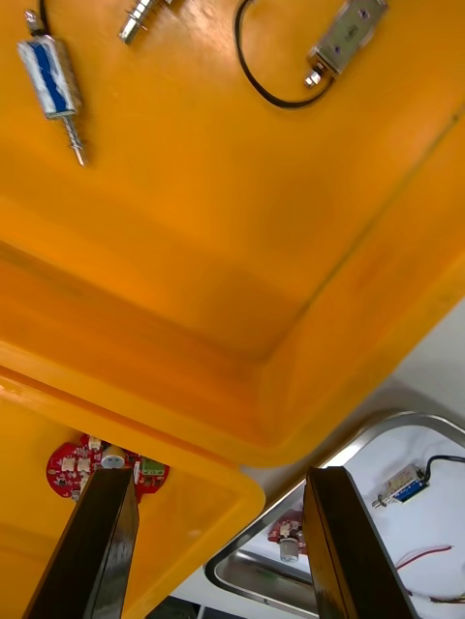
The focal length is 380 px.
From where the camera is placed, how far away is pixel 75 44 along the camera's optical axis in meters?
0.167

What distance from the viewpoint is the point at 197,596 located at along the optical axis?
0.416m

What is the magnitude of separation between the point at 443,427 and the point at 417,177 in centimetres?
15.7

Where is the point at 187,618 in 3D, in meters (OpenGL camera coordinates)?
(-0.048, -0.429, -0.506)

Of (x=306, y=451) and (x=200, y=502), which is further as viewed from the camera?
(x=200, y=502)

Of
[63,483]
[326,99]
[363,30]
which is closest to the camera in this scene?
[363,30]

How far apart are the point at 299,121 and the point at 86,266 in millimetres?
138

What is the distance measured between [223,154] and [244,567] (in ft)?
1.191

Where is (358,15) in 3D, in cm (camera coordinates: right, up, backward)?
(5.3, 11.2, -14.8)

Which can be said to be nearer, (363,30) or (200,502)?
(363,30)

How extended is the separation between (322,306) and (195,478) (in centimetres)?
16.9

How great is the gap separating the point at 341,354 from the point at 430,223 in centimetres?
7.1

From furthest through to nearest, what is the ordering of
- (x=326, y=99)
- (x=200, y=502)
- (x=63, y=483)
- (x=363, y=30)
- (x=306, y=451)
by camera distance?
(x=63, y=483)
(x=200, y=502)
(x=306, y=451)
(x=326, y=99)
(x=363, y=30)

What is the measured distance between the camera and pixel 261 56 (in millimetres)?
169

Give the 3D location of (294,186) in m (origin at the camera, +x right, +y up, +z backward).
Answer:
(0.037, 0.059, -0.196)

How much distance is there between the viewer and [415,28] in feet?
0.535

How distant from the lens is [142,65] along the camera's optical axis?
171 mm

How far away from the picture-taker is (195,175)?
195 millimetres

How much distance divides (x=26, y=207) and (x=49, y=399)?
0.103 metres

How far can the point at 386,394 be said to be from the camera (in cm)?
26.7

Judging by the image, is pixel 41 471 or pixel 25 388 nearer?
pixel 25 388

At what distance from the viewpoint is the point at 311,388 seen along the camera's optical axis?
19.4 centimetres

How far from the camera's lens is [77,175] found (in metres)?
0.195
